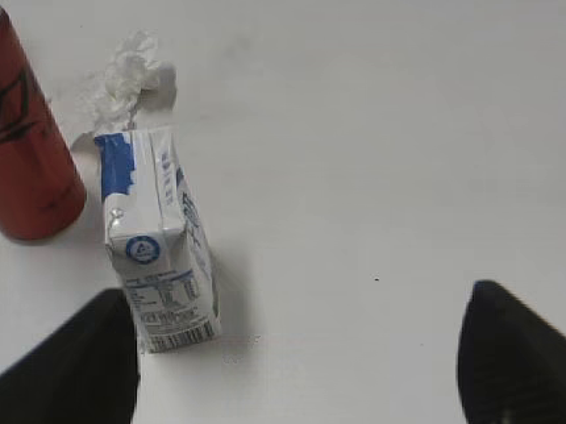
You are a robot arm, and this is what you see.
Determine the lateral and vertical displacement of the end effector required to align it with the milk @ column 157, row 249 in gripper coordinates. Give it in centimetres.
left 5.6cm, down 5.2cm
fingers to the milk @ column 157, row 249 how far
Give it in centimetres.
15.3cm
